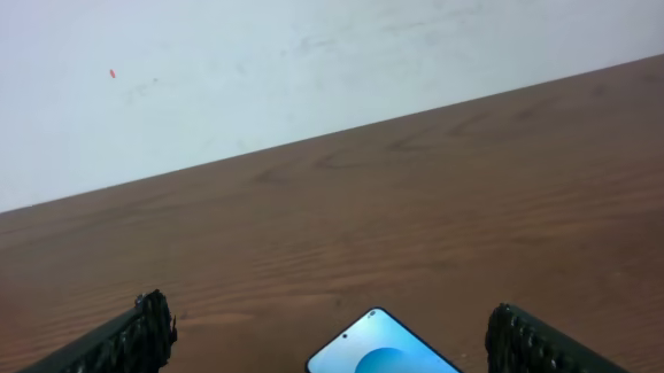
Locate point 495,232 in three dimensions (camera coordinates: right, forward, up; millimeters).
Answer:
(155, 353, -44)

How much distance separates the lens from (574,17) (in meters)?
0.607

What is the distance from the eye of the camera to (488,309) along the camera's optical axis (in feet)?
0.928

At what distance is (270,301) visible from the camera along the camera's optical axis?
1.078 feet

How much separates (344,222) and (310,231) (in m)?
0.038

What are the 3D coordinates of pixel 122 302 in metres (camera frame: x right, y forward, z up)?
(-0.206, 0.361, -0.114)

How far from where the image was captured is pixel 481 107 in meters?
0.607

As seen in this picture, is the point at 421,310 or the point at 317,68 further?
the point at 317,68

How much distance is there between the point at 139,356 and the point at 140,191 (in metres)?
0.547

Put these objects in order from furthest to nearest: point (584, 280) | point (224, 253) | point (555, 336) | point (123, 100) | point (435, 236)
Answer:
point (123, 100) > point (224, 253) > point (435, 236) > point (584, 280) > point (555, 336)

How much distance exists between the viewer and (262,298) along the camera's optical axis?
0.333 metres

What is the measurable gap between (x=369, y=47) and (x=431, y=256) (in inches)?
14.22

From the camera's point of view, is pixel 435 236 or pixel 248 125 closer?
pixel 435 236

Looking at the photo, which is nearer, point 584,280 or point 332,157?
point 584,280

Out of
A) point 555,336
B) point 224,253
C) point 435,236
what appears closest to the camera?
point 555,336

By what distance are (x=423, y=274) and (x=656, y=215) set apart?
0.722 feet

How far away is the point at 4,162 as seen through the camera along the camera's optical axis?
0.559 m

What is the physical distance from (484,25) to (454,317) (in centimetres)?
48.7

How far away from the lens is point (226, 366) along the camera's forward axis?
0.279 metres

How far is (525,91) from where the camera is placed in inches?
25.00

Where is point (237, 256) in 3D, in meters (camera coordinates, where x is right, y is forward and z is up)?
(-0.100, 0.391, -0.074)

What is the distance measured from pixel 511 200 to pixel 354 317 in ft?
0.700

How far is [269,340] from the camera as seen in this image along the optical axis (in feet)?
0.964
